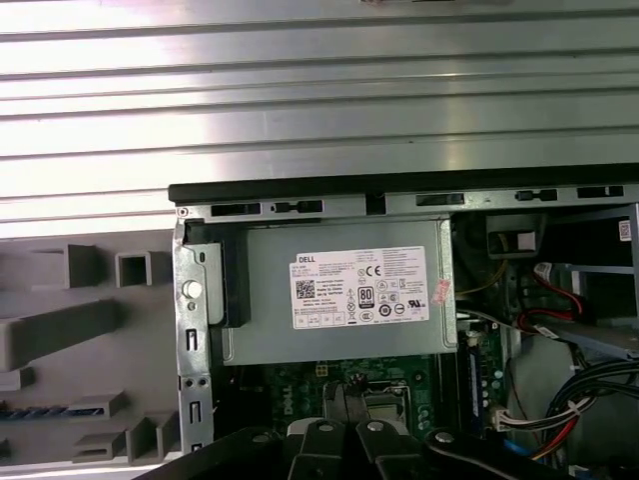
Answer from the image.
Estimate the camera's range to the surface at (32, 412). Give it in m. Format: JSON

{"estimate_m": 0.356}

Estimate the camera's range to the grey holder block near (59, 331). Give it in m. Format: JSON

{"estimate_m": 0.287}

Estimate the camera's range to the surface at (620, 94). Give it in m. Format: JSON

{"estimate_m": 0.393}

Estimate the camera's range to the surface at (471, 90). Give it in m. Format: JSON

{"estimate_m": 0.391}

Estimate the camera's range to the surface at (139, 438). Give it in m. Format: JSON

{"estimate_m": 0.338}

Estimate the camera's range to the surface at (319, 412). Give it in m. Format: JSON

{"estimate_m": 0.352}

